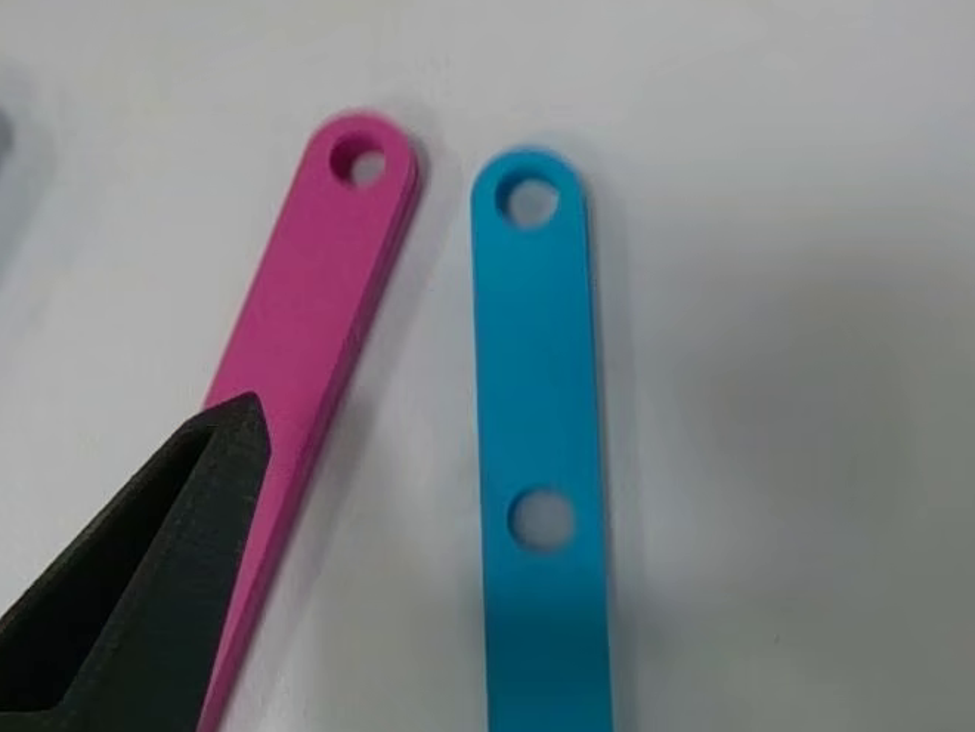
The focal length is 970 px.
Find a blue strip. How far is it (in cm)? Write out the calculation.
Pixel: (539, 417)
Edges: (484, 547), (606, 543)
Span in pixels = sqrt((606 - 484)^2 + (547 - 543)^2) = 122 px
Real span ≈ 1.8 cm
Depth = focal length * real span / span in pixels = 970 * 1.8 / 122 = 14.3 cm
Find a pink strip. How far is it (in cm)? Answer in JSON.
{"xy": [290, 354], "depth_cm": 14.9}
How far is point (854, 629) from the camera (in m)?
0.146
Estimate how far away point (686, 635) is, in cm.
14.6
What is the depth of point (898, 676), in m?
0.144
